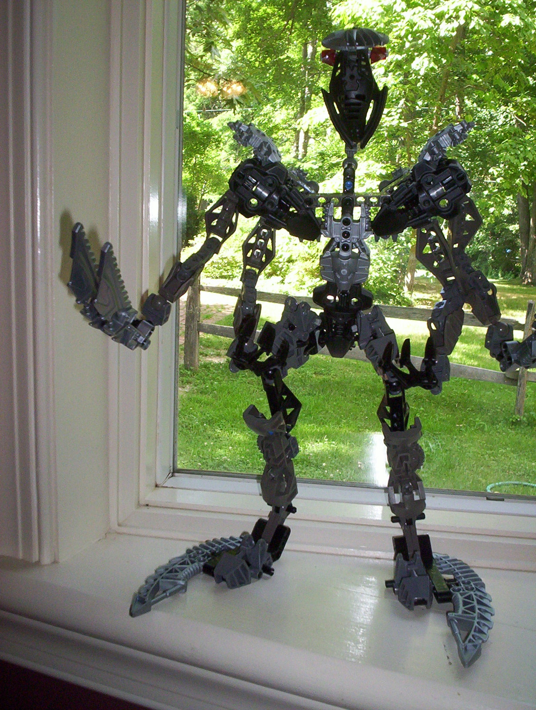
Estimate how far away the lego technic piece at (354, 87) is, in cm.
48.6
